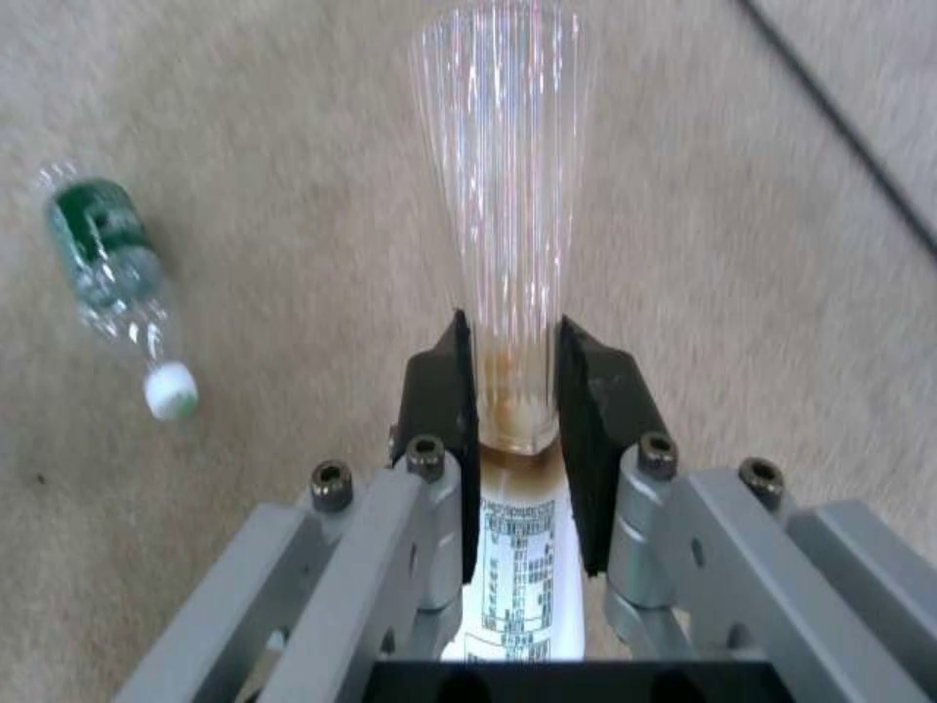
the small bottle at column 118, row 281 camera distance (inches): 14.1
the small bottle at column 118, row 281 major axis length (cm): 22.2
